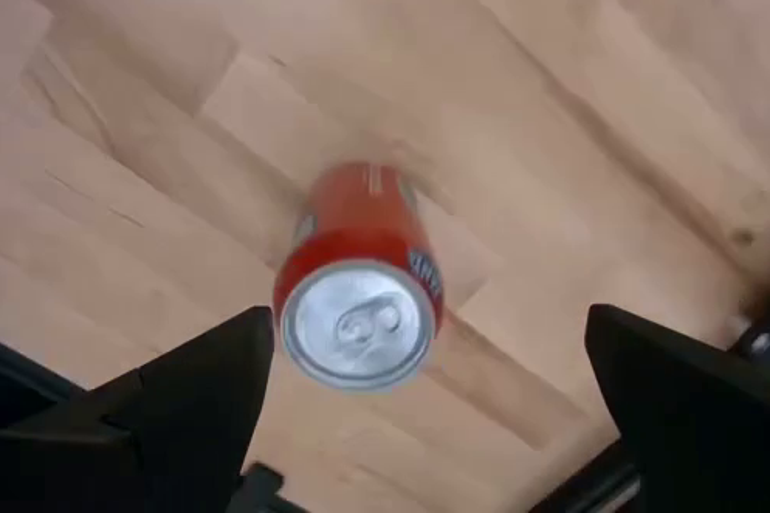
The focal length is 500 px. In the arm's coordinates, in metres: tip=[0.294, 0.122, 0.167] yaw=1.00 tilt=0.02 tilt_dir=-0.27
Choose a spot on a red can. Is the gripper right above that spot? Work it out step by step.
Red can: at (358, 285)
Spot straight below the gripper: (406, 152)
Gap right in the image ≈ -0.020 m
Gap up in the image ≈ -0.017 m
Image right, in the arm's axes = (cos(yaw), sin(yaw)) = (cos(1.00), sin(1.00)) = (0.540, 0.841)
Image up, in the arm's axes = (-sin(yaw), cos(yaw)) = (-0.841, 0.540)
Move = gap right · image right + gap up · image up = -0.020 · (0.540, 0.841) + (-0.017) · (-0.841, 0.540) = (0.003, -0.026) m
Target = tip + move = (0.294, 0.122) + (0.003, -0.026) = (0.297, 0.096) m
Length of the move = √(0.003² + (-0.026)²) = 0.026 m
Lined up (within 0.02 m)? 0.026 ≥ 0.02, so no
